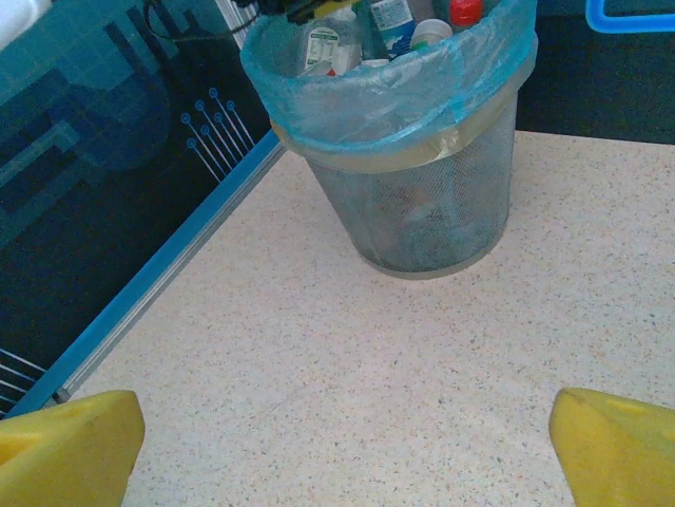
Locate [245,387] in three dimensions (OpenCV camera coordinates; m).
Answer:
(-0.113, 0.155, 0.495)

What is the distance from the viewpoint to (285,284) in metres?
0.576

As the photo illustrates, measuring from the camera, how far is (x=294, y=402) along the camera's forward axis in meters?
0.462

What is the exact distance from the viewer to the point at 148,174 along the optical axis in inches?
27.07

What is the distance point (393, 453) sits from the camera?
1.301 feet

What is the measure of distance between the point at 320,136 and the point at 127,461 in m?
0.266

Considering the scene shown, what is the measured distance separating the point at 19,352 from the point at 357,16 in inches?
25.78

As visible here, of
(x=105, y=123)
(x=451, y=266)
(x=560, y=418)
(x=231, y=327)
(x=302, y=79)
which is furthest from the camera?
(x=105, y=123)

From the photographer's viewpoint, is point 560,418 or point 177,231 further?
point 177,231

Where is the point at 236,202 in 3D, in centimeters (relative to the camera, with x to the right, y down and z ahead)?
(-18.6, -10.1, 74.9)

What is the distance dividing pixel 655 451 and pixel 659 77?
56.5 centimetres

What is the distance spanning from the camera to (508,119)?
0.373 meters

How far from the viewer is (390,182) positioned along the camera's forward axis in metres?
0.352

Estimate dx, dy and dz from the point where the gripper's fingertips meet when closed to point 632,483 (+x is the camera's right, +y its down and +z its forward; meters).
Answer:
(0.048, 0.003, -0.024)

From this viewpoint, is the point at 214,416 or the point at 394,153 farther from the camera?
the point at 214,416

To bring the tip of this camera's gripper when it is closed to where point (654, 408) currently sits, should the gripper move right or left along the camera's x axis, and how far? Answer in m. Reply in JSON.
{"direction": "right", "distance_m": 0.058}

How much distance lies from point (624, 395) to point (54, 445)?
43.5cm

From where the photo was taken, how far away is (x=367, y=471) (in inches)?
15.51

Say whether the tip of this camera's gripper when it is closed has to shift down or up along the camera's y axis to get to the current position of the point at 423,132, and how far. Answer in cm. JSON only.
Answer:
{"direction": "up", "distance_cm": 12.7}

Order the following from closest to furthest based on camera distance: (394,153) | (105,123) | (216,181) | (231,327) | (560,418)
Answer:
1. (560,418)
2. (394,153)
3. (231,327)
4. (105,123)
5. (216,181)

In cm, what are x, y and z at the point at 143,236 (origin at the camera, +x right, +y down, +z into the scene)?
(-33.7, -3.7, 71.0)

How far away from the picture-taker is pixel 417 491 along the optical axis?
0.370 metres

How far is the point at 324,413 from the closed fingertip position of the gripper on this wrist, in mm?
375

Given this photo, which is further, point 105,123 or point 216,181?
point 216,181

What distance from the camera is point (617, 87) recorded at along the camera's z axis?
0.498 m

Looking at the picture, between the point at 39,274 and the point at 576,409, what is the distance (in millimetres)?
707

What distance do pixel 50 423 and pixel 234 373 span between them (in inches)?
18.06
